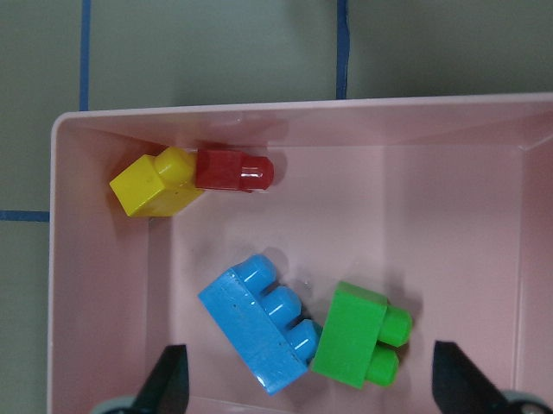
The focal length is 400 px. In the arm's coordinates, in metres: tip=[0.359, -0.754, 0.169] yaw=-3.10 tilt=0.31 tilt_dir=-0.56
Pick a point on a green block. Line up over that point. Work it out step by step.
Green block: pixel (350, 355)
Spot straight below the gripper: (342, 296)
Gap right in the image ≈ 0.003 m
Gap up in the image ≈ -0.042 m
Image right, in the arm's axes = (cos(yaw), sin(yaw)) = (cos(-3.10), sin(-3.10)) = (-0.999, -0.042)
Image up, in the arm's axes = (-sin(yaw), cos(yaw)) = (0.042, -0.999)
Move = gap right × image right + gap up × image up = 0.003 × (-0.999, -0.042) + (-0.042) × (0.042, -0.999) = (-0.005, 0.042) m
Goal = tip + move = (0.359, -0.754) + (-0.005, 0.042) = (0.354, -0.712) m
Length of the move = √((-0.005)² + 0.042²) = 0.042 m
Lined up to begin with (within 0.02 m)? 0.042 ≥ 0.02, so no
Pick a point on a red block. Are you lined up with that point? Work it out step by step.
Red block: pixel (221, 168)
Spot straight below the gripper: (342, 296)
Gap right in the image ≈ -0.089 m
Gap up in the image ≈ 0.098 m
Image right, in the arm's axes = (cos(yaw), sin(yaw)) = (cos(-3.10), sin(-3.10)) = (-0.999, -0.042)
Image up, in the arm's axes = (-sin(yaw), cos(yaw)) = (0.042, -0.999)
Move = gap right × image right + gap up × image up = -0.089 × (-0.999, -0.042) + 0.098 × (0.042, -0.999) = (0.093, -0.094) m
Goal = tip + move = (0.359, -0.754) + (0.093, -0.094) = (0.452, -0.848) m
Length of the move = √(0.093² + (-0.094)²) = 0.132 m
Lined up (within 0.02 m)? 0.132 ≥ 0.02, so no
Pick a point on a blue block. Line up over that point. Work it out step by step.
Blue block: pixel (256, 318)
Spot straight below the gripper: (342, 296)
Gap right in the image ≈ -0.066 m
Gap up in the image ≈ -0.017 m
Image right, in the arm's axes = (cos(yaw), sin(yaw)) = (cos(-3.10), sin(-3.10)) = (-0.999, -0.042)
Image up, in the arm's axes = (-sin(yaw), cos(yaw)) = (0.042, -0.999)
Move = gap right × image right + gap up × image up = -0.066 × (-0.999, -0.042) + (-0.017) × (0.042, -0.999) = (0.065, 0.020) m
Goal = tip + move = (0.359, -0.754) + (0.065, 0.020) = (0.424, -0.734) m
Length of the move = √(0.065² + 0.020²) = 0.068 m
Lined up to begin with (within 0.02 m)? 0.068 ≥ 0.02, so no
